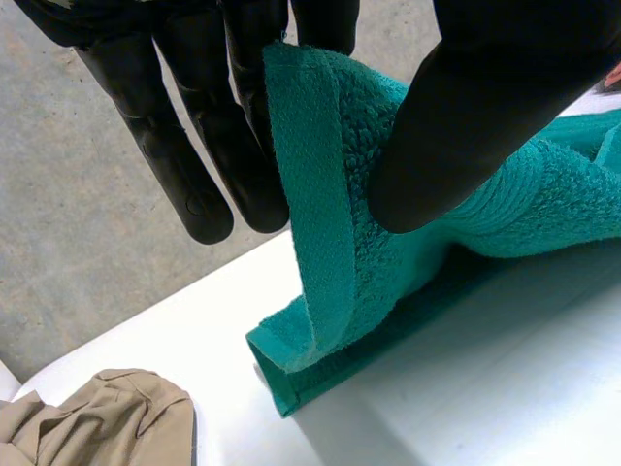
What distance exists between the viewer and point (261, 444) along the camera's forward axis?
261 millimetres

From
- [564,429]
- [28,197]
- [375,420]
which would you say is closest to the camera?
[564,429]

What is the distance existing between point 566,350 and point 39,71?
0.729 m

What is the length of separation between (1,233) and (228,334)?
42.7 centimetres

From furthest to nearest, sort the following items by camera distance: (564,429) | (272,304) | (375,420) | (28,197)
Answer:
(28,197) → (272,304) → (375,420) → (564,429)

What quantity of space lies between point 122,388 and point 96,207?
39.2 cm

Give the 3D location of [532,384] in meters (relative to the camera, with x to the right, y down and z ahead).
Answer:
(0.124, 0.083, 0.211)

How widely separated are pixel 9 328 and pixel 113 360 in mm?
230

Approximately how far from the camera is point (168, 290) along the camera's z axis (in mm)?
684

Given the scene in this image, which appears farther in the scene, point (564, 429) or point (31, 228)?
point (31, 228)

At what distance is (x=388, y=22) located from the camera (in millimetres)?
765

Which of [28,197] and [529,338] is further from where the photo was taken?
[28,197]

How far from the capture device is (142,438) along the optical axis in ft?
0.979

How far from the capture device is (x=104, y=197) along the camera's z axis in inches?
24.65

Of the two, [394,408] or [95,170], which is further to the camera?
[95,170]

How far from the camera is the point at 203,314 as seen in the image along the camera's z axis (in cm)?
52.7

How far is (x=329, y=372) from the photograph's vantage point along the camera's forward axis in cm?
28.9

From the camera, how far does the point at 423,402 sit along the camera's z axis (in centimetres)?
23.2

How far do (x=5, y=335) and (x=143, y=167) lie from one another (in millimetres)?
346

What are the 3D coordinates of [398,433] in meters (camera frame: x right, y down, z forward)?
(0.051, 0.115, 0.220)

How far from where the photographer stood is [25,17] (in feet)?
1.822

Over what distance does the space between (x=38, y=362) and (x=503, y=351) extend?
707 mm

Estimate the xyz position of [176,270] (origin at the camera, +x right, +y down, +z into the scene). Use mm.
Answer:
(-244, 62, 685)
